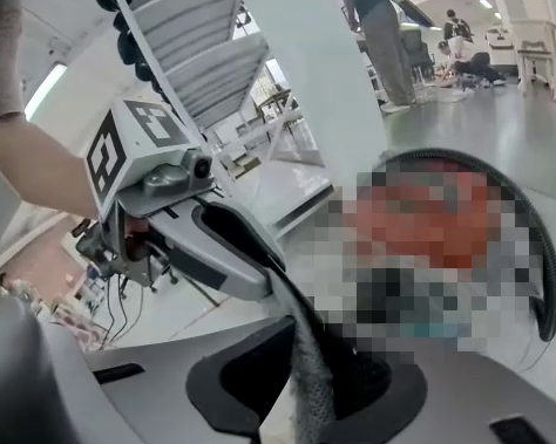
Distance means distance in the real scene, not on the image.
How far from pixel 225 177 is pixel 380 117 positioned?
75.4 cm

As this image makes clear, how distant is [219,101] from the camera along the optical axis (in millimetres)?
1344

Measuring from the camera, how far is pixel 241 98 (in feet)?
5.35

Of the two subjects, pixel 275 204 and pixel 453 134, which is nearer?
pixel 453 134

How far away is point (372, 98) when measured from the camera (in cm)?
58.1

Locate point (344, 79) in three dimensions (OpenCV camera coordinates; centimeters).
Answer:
(22.8, -54.8, 53.8)

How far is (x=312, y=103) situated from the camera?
0.62 metres

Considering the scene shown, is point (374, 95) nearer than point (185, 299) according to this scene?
Yes

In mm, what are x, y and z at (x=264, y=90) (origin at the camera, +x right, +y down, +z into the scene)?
(-553, -4167, 5003)

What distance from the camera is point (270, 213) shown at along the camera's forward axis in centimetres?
102.5

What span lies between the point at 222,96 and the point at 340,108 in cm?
110.9

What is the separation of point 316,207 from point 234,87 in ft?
3.71

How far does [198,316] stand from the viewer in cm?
94.1

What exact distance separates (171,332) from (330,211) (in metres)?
1.23

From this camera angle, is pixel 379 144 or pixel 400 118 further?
pixel 400 118

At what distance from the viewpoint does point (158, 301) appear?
1342 millimetres

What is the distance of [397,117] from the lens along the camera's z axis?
108.8 cm

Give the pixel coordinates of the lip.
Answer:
(309, 384)
